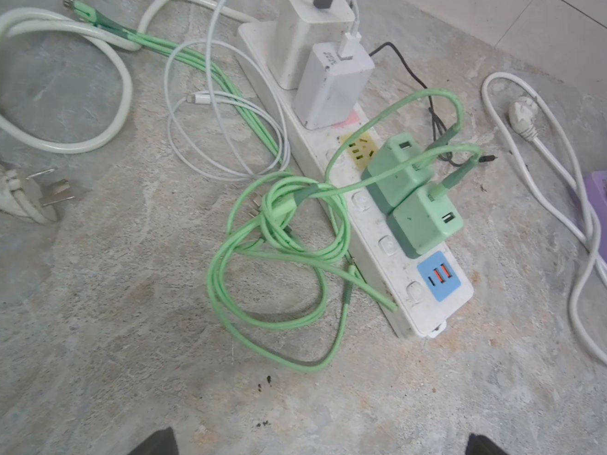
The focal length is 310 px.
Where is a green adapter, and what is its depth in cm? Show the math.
Location: (425, 219)
Edge pixels: (433, 183), (462, 227)
Size in the image = √((462 − 433)² + (227 − 183)²) = 53 px
True size ≈ 3.8 cm
Depth = focal length × true size / size in the image = 310 × 3.8 / 53 = 22.2 cm
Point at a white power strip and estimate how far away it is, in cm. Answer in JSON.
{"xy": [392, 272], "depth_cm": 24.9}
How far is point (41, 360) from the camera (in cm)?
18.1
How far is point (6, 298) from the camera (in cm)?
18.5
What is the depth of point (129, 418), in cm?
18.7
